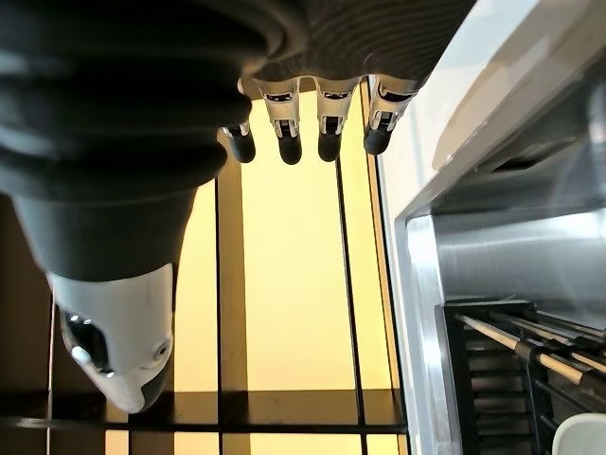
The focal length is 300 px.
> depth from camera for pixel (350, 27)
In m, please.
0.064 m.
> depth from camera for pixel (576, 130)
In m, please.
0.113 m.
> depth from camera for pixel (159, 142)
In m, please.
0.052 m.
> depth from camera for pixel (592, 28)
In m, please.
0.087 m.
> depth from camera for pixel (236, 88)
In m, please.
0.061 m.
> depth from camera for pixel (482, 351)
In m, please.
0.306 m.
